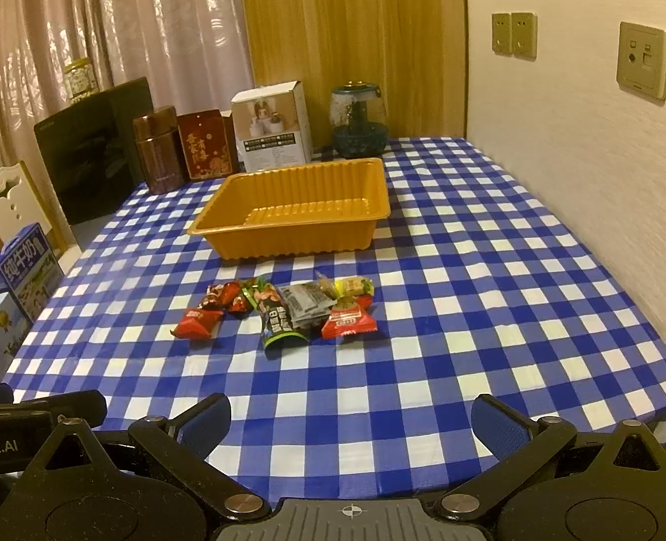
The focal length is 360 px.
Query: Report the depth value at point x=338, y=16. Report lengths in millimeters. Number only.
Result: 691
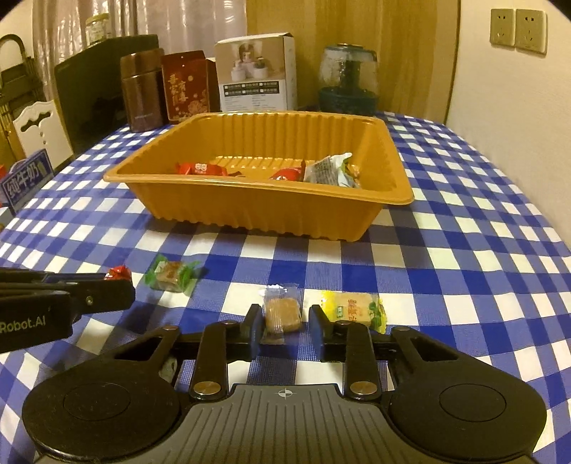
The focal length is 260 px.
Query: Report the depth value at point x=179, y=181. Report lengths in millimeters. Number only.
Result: 190
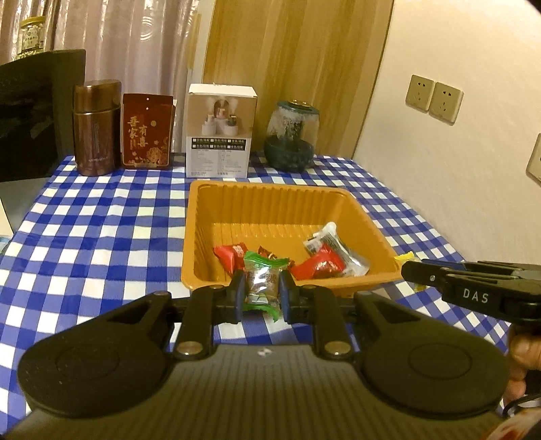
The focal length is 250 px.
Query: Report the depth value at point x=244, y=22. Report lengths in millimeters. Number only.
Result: 460
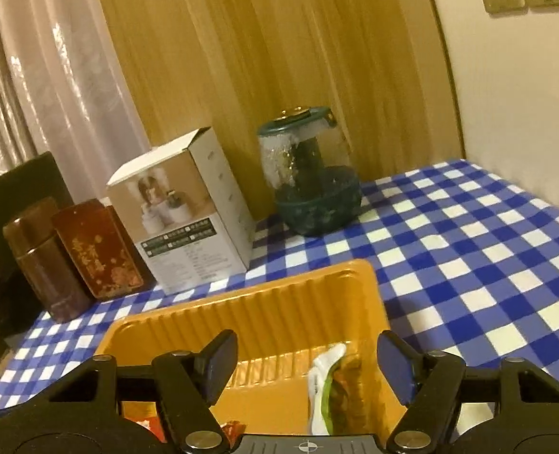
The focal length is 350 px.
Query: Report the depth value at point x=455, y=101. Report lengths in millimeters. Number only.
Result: 530
